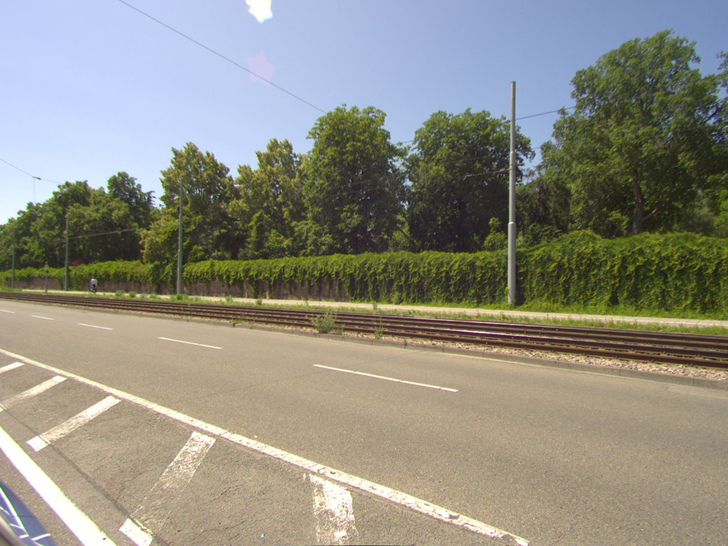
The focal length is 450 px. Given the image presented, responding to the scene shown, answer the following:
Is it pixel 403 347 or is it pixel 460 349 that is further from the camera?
pixel 403 347

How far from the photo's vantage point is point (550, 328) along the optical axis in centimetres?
1441

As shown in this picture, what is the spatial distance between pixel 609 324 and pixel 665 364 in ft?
20.9

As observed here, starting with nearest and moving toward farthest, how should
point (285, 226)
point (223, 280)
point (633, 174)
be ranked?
point (633, 174) < point (223, 280) < point (285, 226)

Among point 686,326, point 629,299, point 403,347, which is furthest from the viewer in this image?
point 629,299

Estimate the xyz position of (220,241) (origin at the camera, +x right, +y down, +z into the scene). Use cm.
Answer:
(-1407, -297, 4456)

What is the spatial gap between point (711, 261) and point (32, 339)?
21.9 m

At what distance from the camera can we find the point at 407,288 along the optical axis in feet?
83.2

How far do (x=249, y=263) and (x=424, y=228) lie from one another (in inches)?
549

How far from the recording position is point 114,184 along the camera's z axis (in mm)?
71081

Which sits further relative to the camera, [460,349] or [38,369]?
[460,349]

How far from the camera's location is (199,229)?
44386 millimetres

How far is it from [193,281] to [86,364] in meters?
34.1

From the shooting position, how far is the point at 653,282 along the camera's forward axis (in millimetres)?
17711

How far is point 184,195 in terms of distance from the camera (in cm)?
4666

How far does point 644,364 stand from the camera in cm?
845

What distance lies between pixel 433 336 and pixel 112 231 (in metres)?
63.1

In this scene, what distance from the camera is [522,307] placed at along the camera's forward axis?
20.4 m

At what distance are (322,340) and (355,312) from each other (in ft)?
30.2

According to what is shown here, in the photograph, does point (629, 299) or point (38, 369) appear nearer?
point (38, 369)

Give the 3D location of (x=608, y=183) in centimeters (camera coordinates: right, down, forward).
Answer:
(1260, -448, 2342)

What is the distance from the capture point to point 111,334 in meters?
13.1

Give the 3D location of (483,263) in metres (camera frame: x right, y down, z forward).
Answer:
(5.89, -0.47, 22.37)
